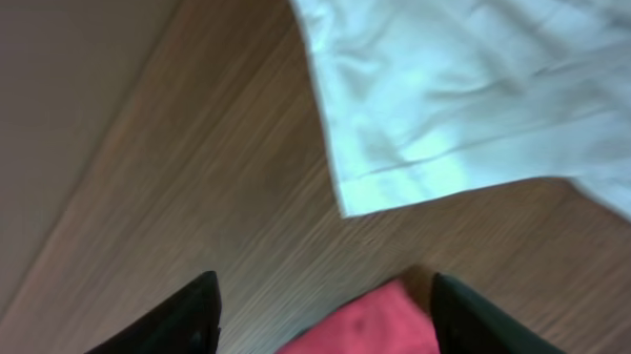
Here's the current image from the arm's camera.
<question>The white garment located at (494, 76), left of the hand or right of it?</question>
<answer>right</answer>
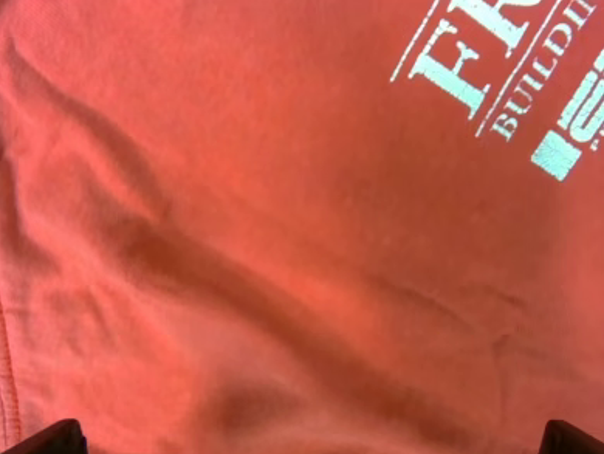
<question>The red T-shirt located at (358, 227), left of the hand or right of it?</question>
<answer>right</answer>
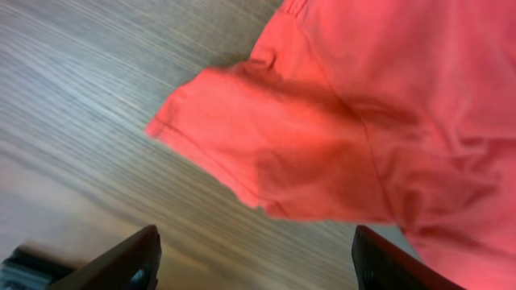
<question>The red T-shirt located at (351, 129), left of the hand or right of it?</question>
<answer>right</answer>
